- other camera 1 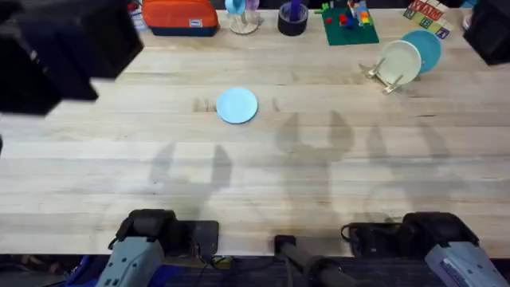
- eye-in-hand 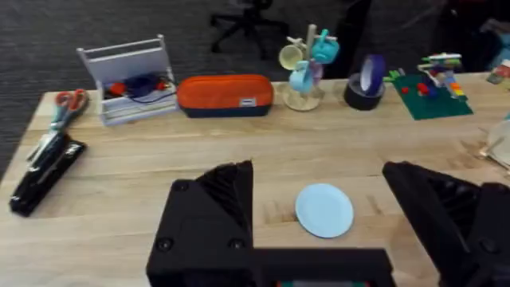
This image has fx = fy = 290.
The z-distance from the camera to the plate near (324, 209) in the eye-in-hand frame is 58.5 centimetres.
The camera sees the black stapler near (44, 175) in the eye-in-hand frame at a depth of 59.3 centimetres.
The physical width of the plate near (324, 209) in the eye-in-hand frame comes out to 11.8 centimetres.
